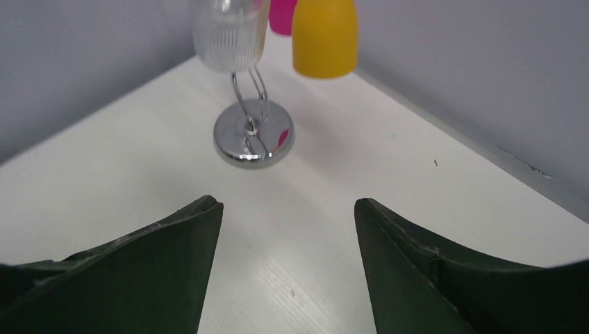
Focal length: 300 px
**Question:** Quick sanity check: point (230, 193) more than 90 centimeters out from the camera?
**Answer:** No

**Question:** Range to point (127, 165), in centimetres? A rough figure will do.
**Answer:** 55

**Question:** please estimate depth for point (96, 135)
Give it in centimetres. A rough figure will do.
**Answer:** 59

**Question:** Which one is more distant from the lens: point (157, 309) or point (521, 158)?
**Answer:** point (521, 158)

